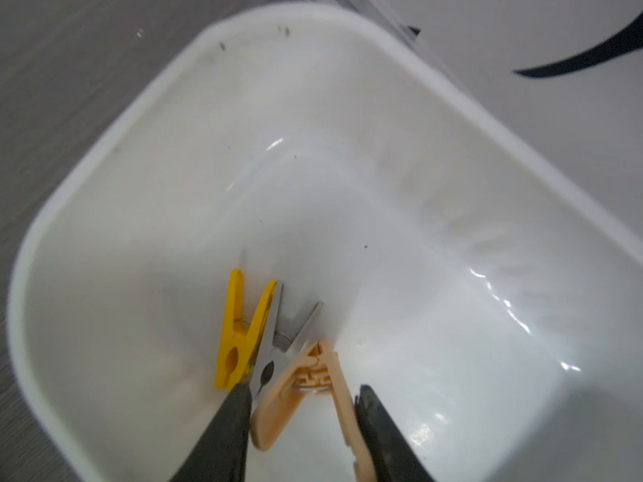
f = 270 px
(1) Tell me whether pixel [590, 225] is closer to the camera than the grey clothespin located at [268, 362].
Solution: yes
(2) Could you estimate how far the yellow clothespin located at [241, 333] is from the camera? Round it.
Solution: Looks like 13 centimeters.
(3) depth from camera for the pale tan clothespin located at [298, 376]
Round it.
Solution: Roughly 12 centimeters from the viewpoint.
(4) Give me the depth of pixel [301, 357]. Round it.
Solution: It's roughly 13 centimeters from the lens.
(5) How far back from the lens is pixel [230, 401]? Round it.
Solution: Estimated at 8 centimeters.
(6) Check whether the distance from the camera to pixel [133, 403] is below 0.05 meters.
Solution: no
